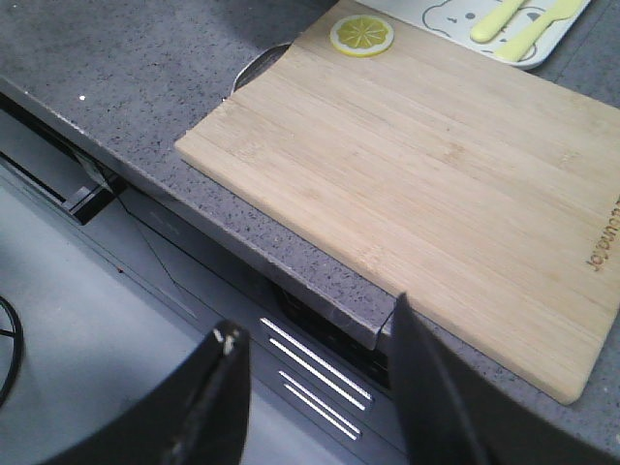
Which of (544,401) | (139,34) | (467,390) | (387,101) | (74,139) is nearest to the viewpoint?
(467,390)

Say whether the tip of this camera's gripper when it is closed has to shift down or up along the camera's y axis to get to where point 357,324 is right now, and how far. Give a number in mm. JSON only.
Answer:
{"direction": "down", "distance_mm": 37}

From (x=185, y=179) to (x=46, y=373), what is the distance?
1.007 meters

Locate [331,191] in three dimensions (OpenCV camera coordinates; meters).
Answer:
(0.018, -0.022, 0.354)

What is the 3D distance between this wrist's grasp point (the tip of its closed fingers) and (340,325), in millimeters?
228

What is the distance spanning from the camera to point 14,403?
1.115 meters

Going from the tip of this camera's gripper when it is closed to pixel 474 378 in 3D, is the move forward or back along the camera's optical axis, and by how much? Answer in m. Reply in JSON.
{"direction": "back", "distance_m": 0.034}

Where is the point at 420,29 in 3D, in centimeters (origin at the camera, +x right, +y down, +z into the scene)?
(10.7, -18.0, 45.0)

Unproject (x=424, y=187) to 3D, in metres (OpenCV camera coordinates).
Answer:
(0.087, -0.025, 0.353)

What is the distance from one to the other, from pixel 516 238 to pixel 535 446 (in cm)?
28.8

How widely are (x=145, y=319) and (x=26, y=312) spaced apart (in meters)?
0.317

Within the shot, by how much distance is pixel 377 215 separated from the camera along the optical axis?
34.2 cm

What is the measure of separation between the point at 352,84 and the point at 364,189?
112 millimetres

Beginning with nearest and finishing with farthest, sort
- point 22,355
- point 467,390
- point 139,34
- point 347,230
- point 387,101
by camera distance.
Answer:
point 467,390 < point 347,230 < point 387,101 < point 139,34 < point 22,355

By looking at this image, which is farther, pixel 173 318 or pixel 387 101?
pixel 173 318

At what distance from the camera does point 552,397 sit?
0.283m

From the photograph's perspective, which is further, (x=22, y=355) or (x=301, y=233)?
(x=22, y=355)

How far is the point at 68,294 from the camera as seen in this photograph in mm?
1257

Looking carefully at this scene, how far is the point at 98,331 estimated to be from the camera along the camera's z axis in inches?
47.10

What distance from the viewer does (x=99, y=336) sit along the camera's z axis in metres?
1.190

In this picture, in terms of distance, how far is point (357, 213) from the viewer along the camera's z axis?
0.343 m

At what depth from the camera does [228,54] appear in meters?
0.466

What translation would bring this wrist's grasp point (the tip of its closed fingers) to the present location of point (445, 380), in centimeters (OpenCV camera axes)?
(2.1, -0.5, -3.5)

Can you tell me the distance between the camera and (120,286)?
1.261 m

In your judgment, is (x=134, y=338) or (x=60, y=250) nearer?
(x=134, y=338)

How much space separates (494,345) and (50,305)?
1.236m

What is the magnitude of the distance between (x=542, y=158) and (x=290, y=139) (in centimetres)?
19.4
